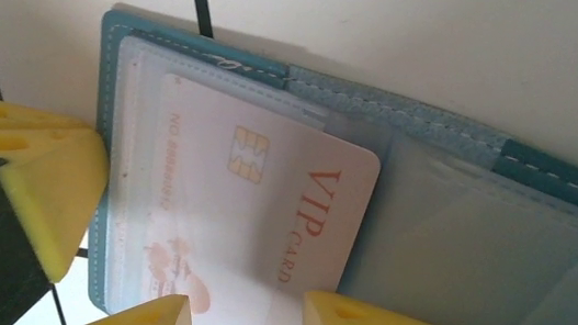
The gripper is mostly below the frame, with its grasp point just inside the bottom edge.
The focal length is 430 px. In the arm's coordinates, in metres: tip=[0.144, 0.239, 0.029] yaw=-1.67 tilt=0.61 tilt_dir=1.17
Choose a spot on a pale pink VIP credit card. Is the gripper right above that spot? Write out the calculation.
Pale pink VIP credit card: pixel (264, 206)
Where the gripper would land: (272, 290)
Gap right in the image ≈ -0.004 m
Gap up in the image ≈ 0.020 m
Image right, in the arm's axes = (cos(yaw), sin(yaw)) = (cos(-1.67), sin(-1.67)) = (-0.099, -0.995)
Image up, in the arm's axes = (-sin(yaw), cos(yaw)) = (0.995, -0.099)
Move = gap right × image right + gap up × image up = -0.004 × (-0.099, -0.995) + 0.020 × (0.995, -0.099) = (0.020, 0.002) m
Goal = tip + move = (0.144, 0.239) + (0.020, 0.002) = (0.164, 0.241) m
Length of the move = √(0.020² + 0.002²) = 0.02010 m
Lined up (within 0.02 m)? 0.02010 ≥ 0.02, so no
